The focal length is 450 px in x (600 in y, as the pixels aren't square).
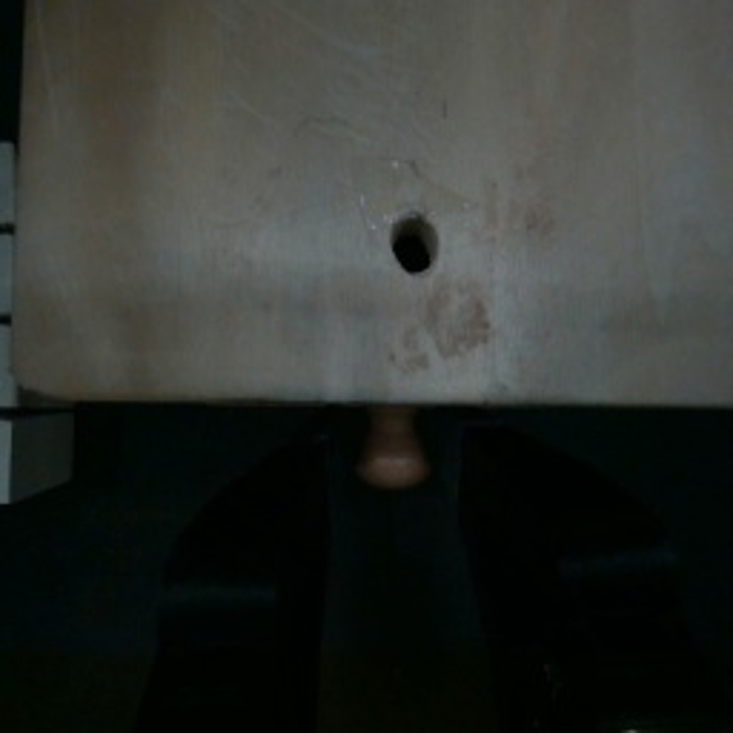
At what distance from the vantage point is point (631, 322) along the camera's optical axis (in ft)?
0.285

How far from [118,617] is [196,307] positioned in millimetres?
146

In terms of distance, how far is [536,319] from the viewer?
86mm

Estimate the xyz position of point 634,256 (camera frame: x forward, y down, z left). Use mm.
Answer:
(87, -18, -52)

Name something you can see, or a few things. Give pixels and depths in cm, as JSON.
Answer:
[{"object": "knob", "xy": [382, 448], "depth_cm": 12.9}]

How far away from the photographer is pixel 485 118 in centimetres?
8.7

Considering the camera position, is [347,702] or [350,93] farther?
[347,702]

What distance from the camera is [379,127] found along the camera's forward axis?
8.5cm

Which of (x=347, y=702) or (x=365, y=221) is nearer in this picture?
(x=365, y=221)

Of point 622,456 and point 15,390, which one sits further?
point 622,456

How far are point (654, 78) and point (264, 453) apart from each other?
0.156 metres

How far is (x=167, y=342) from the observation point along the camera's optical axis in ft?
0.269

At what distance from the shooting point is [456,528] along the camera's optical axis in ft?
0.625

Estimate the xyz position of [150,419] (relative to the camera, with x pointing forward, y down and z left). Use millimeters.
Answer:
(186, 13, 90)

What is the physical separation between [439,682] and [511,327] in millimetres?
144

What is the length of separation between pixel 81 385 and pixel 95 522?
0.125 meters

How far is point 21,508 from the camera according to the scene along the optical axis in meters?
0.181

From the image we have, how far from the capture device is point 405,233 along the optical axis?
87 millimetres
